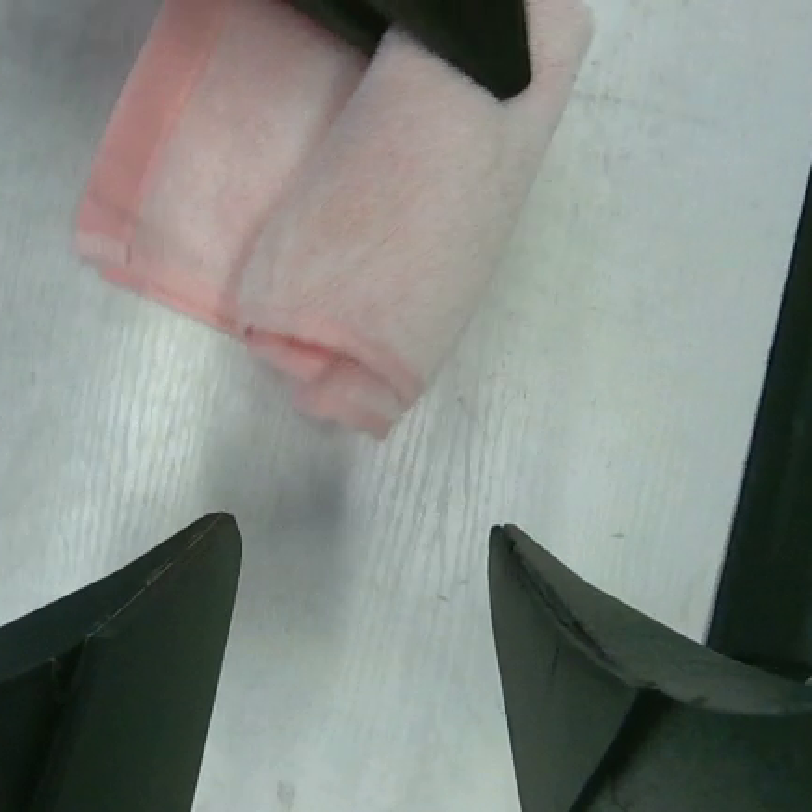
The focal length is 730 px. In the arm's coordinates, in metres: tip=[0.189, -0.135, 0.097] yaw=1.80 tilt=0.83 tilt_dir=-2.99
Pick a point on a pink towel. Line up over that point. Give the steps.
Pink towel: at (316, 199)
Going straight down, the gripper lands at: (351, 491)
Gap right in the image ≈ -0.010 m
Gap up in the image ≈ 0.081 m
Image right, in the arm's axes = (cos(yaw), sin(yaw)) = (cos(1.80), sin(1.80)) = (-0.227, 0.974)
Image up, in the arm's axes = (-sin(yaw), cos(yaw)) = (-0.974, -0.227)
Move = gap right × image right + gap up × image up = -0.010 × (-0.227, 0.974) + 0.081 × (-0.974, -0.227) = (-0.077, -0.028) m
Target = tip + move = (0.189, -0.135) + (-0.077, -0.028) = (0.112, -0.163) m
Distance to move = √((-0.077)² + (-0.028)²) = 0.082 m
Already lined up (within 0.02 m)? 0.082 ≥ 0.02, so no
